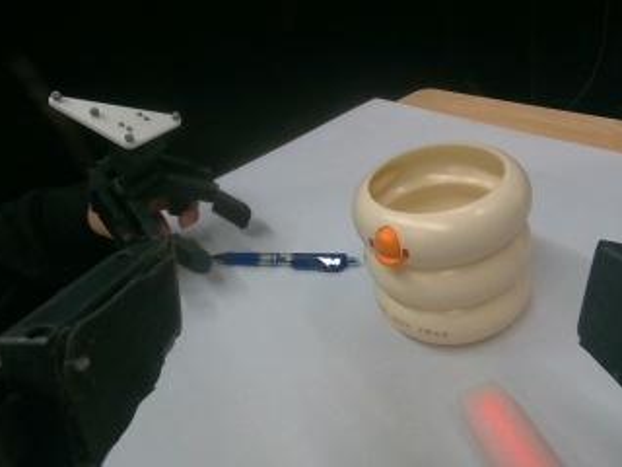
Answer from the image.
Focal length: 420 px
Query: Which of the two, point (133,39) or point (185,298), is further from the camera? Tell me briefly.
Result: Probably point (133,39).
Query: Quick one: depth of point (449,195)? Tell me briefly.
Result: Close to 288 millimeters.
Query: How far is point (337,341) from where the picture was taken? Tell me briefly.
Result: Roughly 294 millimeters from the viewpoint.
